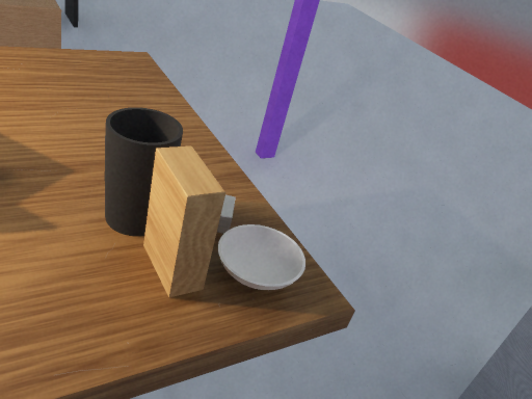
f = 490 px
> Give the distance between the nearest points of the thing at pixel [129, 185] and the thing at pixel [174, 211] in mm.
9
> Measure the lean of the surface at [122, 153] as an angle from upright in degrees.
1
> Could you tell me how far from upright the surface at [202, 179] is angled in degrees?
90
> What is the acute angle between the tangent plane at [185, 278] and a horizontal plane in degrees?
90
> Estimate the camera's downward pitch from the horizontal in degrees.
34
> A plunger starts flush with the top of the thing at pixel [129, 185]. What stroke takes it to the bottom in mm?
102
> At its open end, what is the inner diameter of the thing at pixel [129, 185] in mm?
63
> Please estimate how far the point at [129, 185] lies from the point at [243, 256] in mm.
135
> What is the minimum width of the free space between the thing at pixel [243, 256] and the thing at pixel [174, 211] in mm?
20
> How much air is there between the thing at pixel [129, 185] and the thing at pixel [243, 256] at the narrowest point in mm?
65
